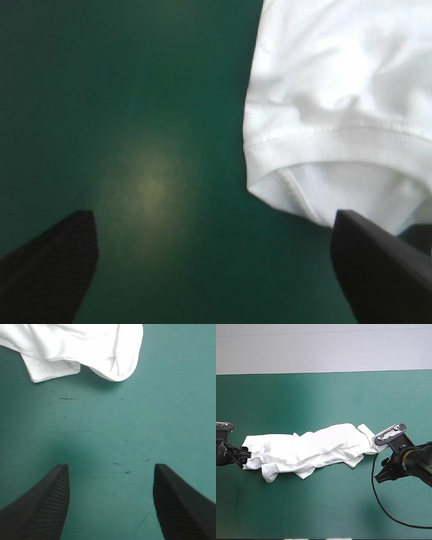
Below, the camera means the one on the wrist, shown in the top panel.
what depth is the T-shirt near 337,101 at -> That's 8.4 inches.
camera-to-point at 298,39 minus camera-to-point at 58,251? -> Just about 4.9 inches.
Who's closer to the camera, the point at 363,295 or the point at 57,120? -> The point at 363,295 sits closer.
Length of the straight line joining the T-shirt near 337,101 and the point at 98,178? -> Around 6.8 inches.
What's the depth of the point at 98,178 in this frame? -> Approximately 9.6 inches.
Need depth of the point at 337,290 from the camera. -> The point at 337,290 sits about 8.1 inches away.
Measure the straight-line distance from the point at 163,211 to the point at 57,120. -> About 4.3 inches.
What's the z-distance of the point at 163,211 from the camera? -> It's about 9.1 inches away.
